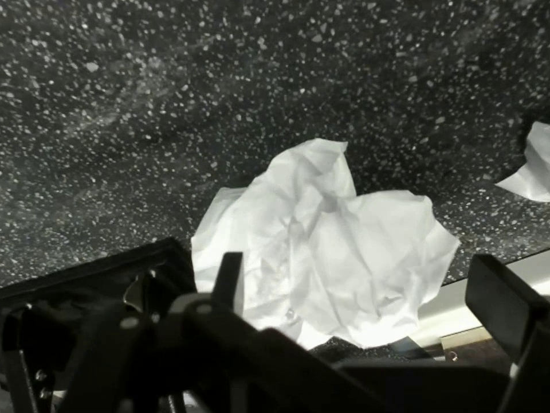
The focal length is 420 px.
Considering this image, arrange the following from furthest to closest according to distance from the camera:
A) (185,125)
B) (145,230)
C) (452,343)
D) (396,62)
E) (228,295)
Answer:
(452,343), (145,230), (185,125), (396,62), (228,295)

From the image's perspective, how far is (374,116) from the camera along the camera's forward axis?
193 mm

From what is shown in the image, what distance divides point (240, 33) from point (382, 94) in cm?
6.6

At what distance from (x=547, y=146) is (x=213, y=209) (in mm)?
153

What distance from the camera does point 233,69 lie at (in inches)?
7.06

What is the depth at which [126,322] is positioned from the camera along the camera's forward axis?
0.347 feet

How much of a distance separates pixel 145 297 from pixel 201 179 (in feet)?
0.26

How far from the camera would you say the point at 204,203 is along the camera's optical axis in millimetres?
239

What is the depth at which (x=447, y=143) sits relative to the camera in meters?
0.20

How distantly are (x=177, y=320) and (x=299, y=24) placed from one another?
119 mm

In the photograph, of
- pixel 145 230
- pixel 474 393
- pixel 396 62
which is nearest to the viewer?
pixel 474 393

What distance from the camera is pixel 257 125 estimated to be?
0.20 metres

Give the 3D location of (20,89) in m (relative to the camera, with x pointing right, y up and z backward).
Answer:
(-0.115, 0.053, -0.191)

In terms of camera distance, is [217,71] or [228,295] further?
[217,71]

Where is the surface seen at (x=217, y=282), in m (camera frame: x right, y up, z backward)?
(-0.018, -0.024, -0.131)

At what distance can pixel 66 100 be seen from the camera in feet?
0.64

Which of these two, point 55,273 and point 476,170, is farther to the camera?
point 55,273

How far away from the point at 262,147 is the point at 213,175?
1.31 inches

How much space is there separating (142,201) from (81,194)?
0.03m

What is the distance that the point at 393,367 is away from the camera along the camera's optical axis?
9.5cm

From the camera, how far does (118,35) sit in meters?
0.17

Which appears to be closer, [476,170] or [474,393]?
[474,393]

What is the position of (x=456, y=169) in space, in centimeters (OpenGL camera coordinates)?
(9.2, 1.9, -21.3)
